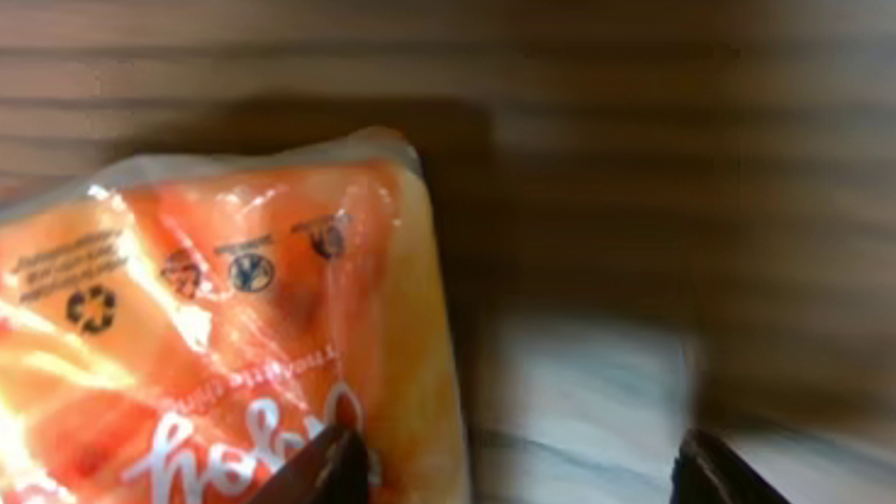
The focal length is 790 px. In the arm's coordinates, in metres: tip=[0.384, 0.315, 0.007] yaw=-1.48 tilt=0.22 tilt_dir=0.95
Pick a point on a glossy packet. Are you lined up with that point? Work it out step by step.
Glossy packet: at (178, 308)
Spot straight below the gripper: (529, 422)
Error right in the image ≈ -0.038 m
Error up in the image ≈ 0.021 m
Image right, in the arm's axes = (cos(yaw), sin(yaw)) = (cos(-1.48), sin(-1.48)) = (0.091, -0.996)
Image up, in the arm's axes = (-sin(yaw), cos(yaw)) = (0.996, 0.091)
Move = error right × image right + error up × image up = -0.038 × (0.091, -0.996) + 0.021 × (0.996, 0.091) = (0.017, 0.040) m
Goal = tip + move = (0.384, 0.315) + (0.017, 0.040) = (0.401, 0.355) m
Length of the move = √(0.017² + 0.040²) = 0.043 m
Lined up (within 0.02 m)? 0.043 ≥ 0.02, so no
